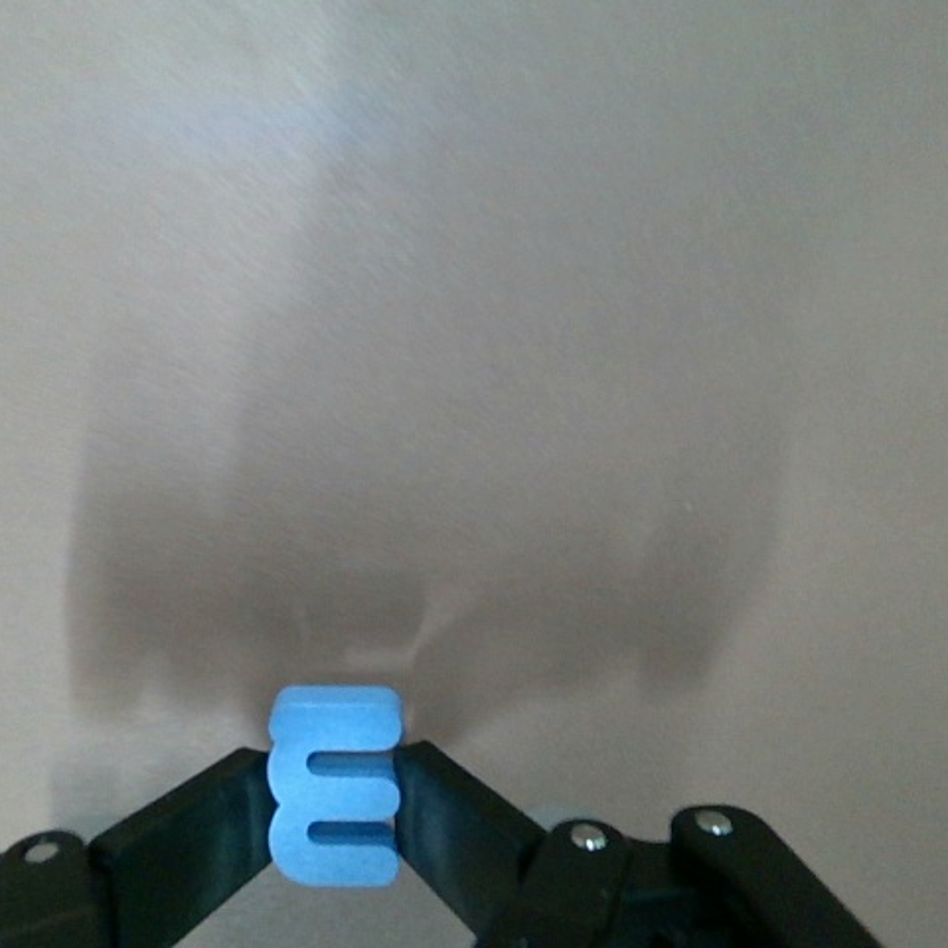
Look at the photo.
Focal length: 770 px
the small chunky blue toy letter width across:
2.3 centimetres
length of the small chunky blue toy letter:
3.6 centimetres
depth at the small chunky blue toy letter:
13.4 centimetres
